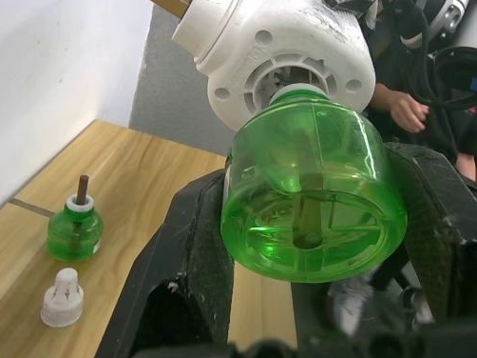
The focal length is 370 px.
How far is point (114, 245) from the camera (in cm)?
37.2
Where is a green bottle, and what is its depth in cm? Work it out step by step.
Location: (314, 212)
Endpoints: (223, 214), (387, 158)
Apparent span = √((387 - 223)² + (214 - 158)²) = 173 px
Actual span ≈ 3.9 cm
Distance from the camera = focal length · actual span / apparent span = 370 · 3.9 / 173 = 8.3 cm
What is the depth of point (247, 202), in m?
0.08
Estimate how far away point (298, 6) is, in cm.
11.9
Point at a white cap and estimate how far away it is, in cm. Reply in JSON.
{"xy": [63, 301], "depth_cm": 27.8}
